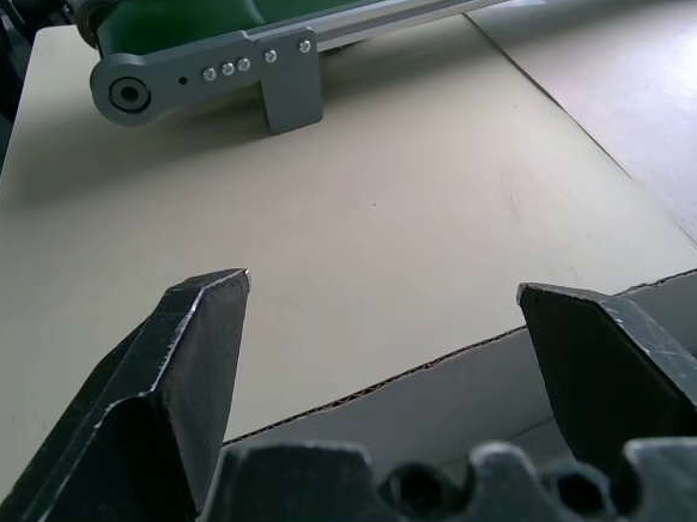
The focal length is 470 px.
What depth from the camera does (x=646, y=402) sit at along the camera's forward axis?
0.210 ft

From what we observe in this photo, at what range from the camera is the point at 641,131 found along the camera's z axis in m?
0.292

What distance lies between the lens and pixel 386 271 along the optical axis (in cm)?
23.7

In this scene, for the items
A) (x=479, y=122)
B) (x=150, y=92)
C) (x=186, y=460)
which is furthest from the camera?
(x=479, y=122)

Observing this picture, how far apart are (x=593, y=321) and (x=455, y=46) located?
1.185 ft

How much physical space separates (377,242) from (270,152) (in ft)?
0.343

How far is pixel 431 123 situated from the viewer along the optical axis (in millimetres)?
317

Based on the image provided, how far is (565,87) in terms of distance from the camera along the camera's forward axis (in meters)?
0.329

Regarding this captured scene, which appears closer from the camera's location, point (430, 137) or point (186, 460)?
point (186, 460)

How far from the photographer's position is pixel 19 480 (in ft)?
0.171

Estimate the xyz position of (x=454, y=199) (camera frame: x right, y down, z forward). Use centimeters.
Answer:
(6.1, -3.5, 27.0)

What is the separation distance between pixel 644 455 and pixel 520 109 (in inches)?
12.11

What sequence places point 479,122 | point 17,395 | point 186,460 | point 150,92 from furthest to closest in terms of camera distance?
point 479,122 → point 150,92 → point 17,395 → point 186,460

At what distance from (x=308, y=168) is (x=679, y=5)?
0.358m

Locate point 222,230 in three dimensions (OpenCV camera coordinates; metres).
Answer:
(-0.069, -0.017, 0.260)

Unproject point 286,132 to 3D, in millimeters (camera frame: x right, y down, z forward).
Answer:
(-41, -86, 318)

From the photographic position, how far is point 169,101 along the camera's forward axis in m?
0.266

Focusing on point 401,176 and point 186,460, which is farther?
point 401,176

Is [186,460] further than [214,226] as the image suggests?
No

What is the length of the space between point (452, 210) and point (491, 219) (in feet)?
0.073

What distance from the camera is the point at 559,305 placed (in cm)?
8.7

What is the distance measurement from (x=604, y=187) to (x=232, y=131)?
0.771 feet

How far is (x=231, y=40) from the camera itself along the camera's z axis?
0.868 ft
